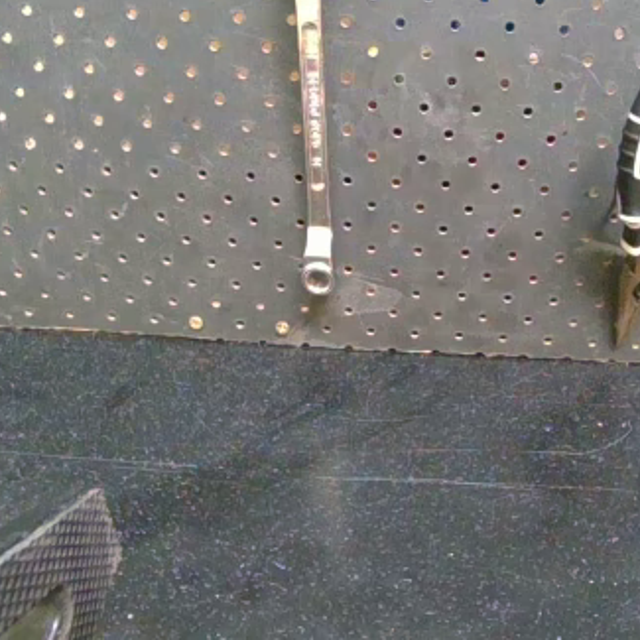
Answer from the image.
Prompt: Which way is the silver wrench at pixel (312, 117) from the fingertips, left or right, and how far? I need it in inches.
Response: left by 2.4 inches

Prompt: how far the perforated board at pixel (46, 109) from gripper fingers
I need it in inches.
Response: ~12.7 inches

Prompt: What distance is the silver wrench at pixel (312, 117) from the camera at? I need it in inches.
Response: ~12.2 inches

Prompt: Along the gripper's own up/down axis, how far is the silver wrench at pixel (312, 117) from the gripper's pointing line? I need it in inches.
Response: up by 0.4 inches

